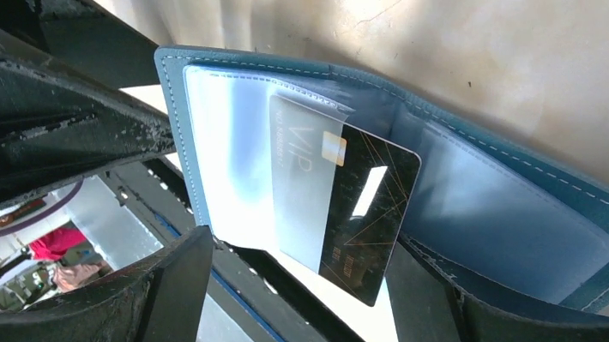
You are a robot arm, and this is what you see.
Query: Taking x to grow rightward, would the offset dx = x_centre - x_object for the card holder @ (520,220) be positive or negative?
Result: negative
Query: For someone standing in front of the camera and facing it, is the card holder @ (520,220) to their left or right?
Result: left
